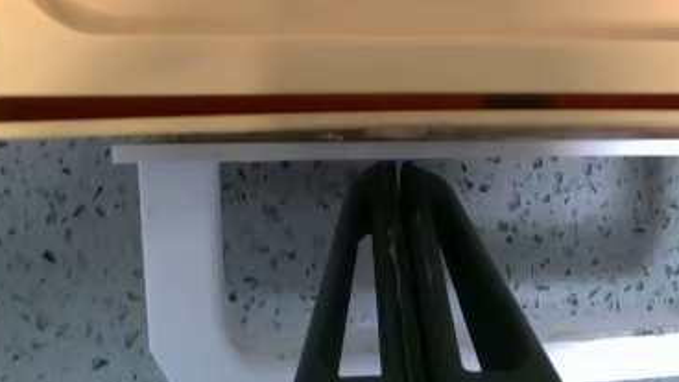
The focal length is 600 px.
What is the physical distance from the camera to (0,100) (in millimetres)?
82

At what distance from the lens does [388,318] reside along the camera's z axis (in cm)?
8.5

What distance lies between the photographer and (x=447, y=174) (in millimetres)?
166

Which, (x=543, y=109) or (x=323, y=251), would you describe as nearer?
(x=543, y=109)

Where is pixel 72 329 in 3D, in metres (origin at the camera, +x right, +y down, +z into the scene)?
(-0.070, 0.037, 0.156)

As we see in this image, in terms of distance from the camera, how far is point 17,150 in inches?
5.95

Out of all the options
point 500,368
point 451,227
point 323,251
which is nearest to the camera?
point 500,368

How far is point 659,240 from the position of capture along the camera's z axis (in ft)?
0.585

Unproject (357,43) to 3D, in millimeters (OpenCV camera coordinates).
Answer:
(2, -20, 82)

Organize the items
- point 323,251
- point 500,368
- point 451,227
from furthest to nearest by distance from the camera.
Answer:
point 323,251, point 451,227, point 500,368

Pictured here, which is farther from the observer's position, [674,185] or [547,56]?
[674,185]

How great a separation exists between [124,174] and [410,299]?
3.78 inches

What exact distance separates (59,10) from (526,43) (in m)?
0.064

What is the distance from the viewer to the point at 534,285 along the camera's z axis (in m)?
0.173

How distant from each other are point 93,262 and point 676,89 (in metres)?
0.137

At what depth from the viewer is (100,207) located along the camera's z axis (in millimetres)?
155

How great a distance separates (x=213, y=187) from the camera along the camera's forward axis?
116 millimetres

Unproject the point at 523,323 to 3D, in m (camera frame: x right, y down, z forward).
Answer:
(0.026, 0.019, 0.083)

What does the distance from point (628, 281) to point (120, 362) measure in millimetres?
148

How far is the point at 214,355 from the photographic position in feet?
0.391

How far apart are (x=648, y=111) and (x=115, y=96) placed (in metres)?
0.078

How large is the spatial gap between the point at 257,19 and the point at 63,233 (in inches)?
3.91
